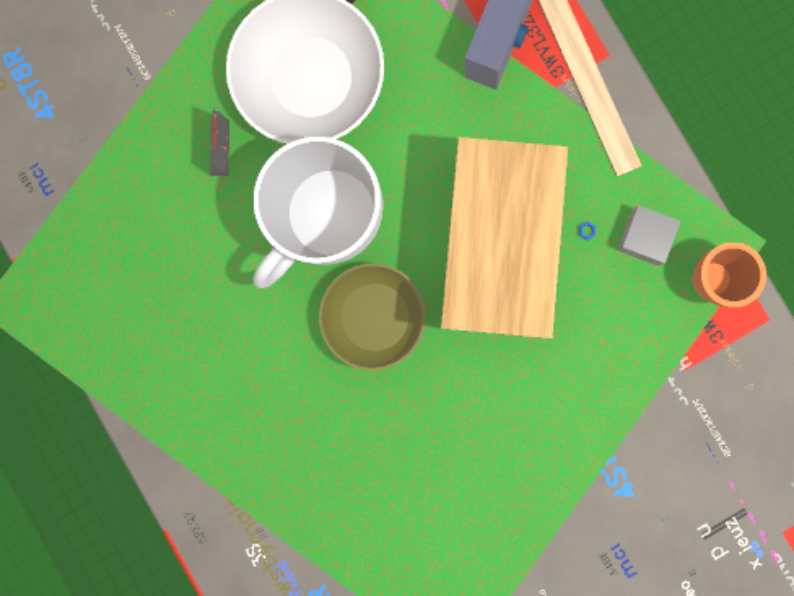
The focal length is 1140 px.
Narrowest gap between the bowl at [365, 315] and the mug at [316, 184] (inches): 0.3 inches
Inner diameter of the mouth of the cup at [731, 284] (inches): 1.6 inches
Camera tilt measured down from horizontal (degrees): 86 degrees
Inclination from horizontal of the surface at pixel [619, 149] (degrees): 0 degrees
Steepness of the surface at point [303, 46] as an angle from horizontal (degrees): 2 degrees
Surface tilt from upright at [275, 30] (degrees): 43 degrees
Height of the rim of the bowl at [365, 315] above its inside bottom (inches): 1.0 inches
